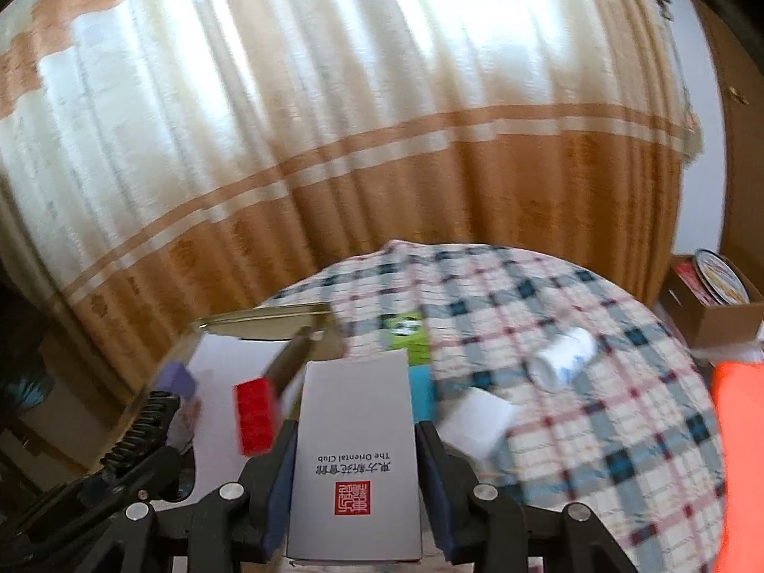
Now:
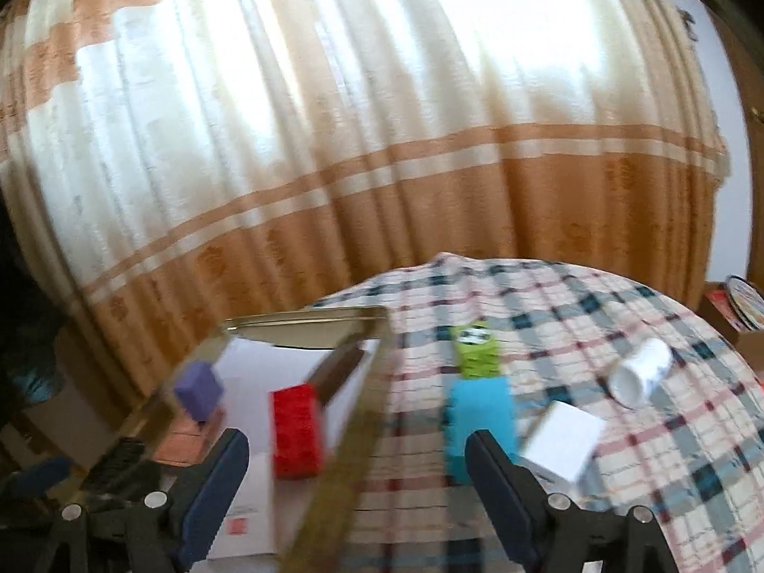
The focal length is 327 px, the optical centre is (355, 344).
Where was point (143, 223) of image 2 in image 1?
[116, 224]
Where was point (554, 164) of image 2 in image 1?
[510, 144]
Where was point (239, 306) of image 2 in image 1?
[213, 294]
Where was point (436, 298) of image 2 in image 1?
[383, 287]
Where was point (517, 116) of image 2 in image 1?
[471, 101]
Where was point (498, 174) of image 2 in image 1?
[451, 159]
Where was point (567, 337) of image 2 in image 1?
[499, 323]
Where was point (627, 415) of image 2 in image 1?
[546, 399]
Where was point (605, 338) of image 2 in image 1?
[536, 323]
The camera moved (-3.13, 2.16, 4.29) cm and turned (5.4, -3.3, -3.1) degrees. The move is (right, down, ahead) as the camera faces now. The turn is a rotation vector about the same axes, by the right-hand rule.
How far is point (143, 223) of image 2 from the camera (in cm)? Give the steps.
Match in image 1: (116, 224)
Lens distortion: too large to triangulate
Estimated depth ≈ 63.3 cm
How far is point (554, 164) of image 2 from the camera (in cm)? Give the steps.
Match in image 1: (510, 144)
Lens distortion: too large to triangulate
Estimated depth ≈ 48.7 cm
